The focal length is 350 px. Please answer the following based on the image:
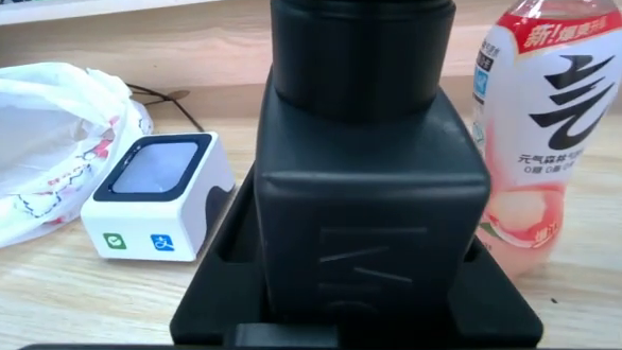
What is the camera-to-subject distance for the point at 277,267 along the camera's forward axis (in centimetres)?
6.3

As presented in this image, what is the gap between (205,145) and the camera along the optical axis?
1.067 feet

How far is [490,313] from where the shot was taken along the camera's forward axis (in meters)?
0.07

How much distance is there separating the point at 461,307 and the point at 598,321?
0.741 feet

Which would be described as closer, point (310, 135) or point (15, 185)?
point (310, 135)

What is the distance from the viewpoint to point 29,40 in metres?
0.66

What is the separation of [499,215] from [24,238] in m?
0.42

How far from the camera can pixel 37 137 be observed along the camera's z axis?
52.2 centimetres

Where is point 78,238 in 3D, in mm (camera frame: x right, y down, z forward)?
(-231, 63, 341)

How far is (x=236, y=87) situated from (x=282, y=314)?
1.964 feet

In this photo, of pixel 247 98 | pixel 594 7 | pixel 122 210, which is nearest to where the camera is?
pixel 594 7

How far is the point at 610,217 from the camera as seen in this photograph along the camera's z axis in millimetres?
283

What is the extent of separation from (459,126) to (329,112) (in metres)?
0.02

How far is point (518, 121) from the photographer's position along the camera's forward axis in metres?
0.18

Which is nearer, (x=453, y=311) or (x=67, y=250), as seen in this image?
(x=453, y=311)

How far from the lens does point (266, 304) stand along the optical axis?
7.1 centimetres

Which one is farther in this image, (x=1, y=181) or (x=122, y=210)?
(x=1, y=181)

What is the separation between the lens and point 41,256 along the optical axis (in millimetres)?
326

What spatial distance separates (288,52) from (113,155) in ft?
1.32

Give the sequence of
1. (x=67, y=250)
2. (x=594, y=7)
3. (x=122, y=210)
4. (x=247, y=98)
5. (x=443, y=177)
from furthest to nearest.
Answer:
1. (x=247, y=98)
2. (x=67, y=250)
3. (x=122, y=210)
4. (x=594, y=7)
5. (x=443, y=177)

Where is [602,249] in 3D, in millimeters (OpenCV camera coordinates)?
(220, 56, 262)

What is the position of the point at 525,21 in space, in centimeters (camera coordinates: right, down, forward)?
(10.0, -7.1, 16.1)

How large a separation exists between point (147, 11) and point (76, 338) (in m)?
0.52
